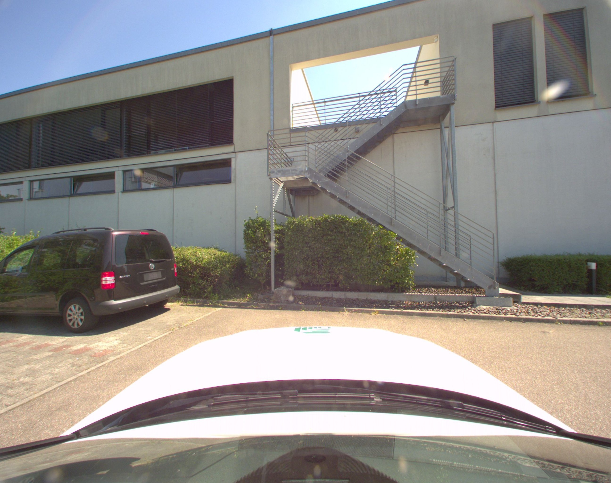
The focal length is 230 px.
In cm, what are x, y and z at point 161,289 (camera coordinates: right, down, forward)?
(-311, 101, 479)

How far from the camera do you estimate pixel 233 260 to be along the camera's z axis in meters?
6.77

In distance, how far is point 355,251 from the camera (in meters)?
5.46

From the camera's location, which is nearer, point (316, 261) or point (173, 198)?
point (316, 261)

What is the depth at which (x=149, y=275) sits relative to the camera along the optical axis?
15.3ft

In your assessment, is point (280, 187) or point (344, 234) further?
point (280, 187)

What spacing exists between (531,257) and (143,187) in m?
14.3

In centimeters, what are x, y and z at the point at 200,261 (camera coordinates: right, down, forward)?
(-296, 57, 620)

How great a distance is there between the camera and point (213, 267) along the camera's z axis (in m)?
6.18

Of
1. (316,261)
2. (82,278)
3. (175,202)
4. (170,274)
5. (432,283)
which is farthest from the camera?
(175,202)

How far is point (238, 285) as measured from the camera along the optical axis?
22.2 ft

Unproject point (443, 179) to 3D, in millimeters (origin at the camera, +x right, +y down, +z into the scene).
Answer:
(4088, -1822, 7005)

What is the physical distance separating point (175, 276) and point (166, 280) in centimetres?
40

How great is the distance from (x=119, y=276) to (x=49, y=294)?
4.70 ft

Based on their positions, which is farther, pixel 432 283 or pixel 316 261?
pixel 432 283

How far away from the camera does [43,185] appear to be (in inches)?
465

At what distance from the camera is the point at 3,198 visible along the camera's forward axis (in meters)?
12.4

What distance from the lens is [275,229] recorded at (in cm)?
636

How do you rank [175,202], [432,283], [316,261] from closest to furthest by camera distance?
[316,261] < [432,283] < [175,202]

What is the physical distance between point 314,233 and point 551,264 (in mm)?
5746

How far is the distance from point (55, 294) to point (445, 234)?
923 centimetres

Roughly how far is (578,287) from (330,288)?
5963 millimetres

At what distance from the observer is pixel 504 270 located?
6640mm
